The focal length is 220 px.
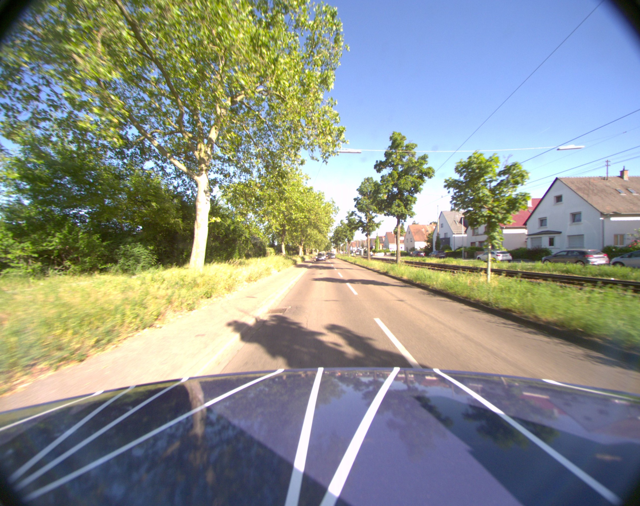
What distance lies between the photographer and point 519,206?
6604 millimetres

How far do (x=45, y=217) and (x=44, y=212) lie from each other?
352mm

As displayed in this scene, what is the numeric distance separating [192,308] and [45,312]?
246 cm

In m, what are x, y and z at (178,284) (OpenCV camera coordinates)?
(-4.27, 0.89, 6.75)

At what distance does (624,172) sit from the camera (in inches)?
1120

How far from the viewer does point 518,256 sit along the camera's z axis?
2815 centimetres

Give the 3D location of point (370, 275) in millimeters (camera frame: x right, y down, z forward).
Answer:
(3461, 1430, 15912)

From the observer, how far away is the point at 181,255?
16.3 metres

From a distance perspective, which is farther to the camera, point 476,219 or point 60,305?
point 476,219

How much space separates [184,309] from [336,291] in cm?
589

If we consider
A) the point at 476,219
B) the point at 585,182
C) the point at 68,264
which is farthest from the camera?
the point at 585,182

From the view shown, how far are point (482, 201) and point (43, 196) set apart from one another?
598 inches

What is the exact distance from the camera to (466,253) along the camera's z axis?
38.6 meters

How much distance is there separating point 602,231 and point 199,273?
39.3 m

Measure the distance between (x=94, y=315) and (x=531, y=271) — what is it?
2087 centimetres

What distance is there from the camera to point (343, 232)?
47221 mm

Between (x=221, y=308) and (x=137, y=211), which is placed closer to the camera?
(x=221, y=308)

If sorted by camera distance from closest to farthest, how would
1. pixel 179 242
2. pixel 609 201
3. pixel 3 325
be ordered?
1. pixel 3 325
2. pixel 179 242
3. pixel 609 201

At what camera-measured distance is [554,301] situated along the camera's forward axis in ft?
18.6

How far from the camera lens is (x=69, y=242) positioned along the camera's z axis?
888 cm

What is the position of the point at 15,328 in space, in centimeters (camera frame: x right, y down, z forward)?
(-412, 98, 303)

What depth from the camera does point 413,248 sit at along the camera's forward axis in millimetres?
77339

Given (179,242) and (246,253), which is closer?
(179,242)
